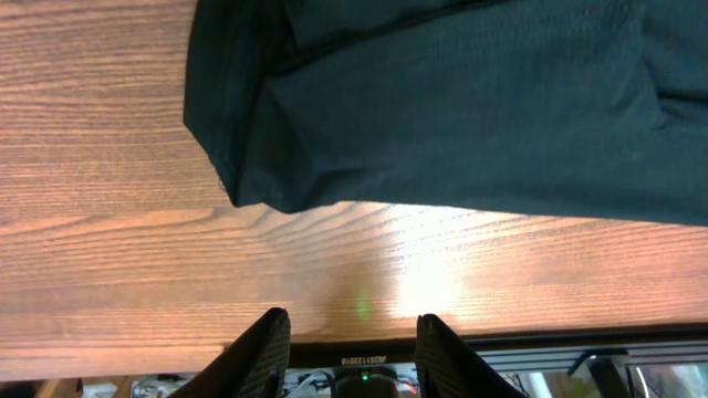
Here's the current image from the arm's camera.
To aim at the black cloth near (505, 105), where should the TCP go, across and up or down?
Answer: right: 84 mm / up: 31 mm
